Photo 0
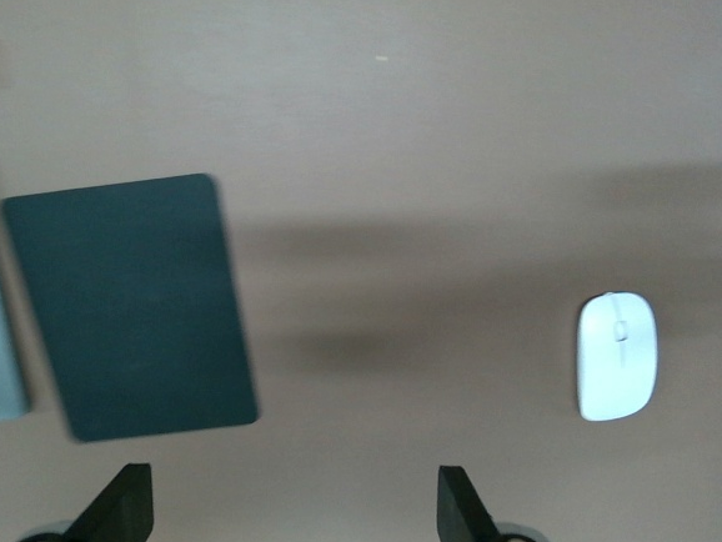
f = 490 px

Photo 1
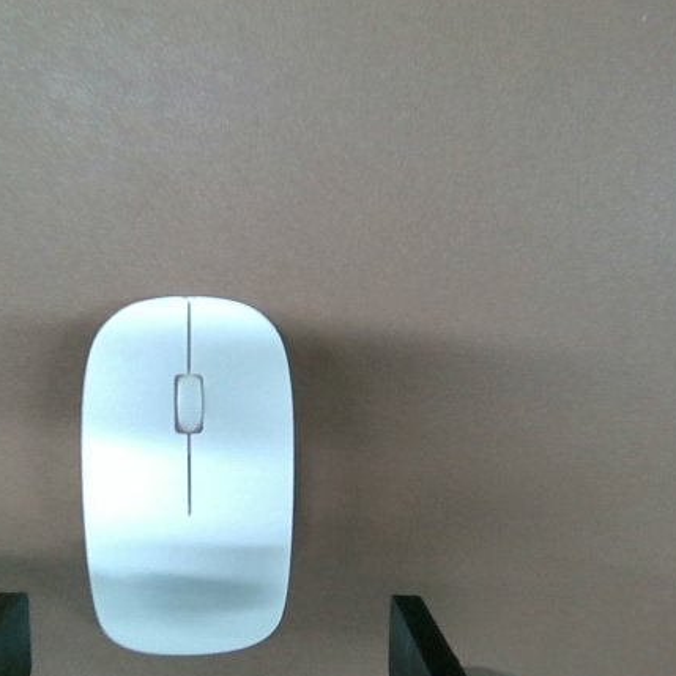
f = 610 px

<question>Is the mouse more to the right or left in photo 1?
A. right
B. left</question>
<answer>B. left</answer>
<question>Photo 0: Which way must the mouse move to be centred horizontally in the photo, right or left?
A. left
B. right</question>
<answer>A. left</answer>
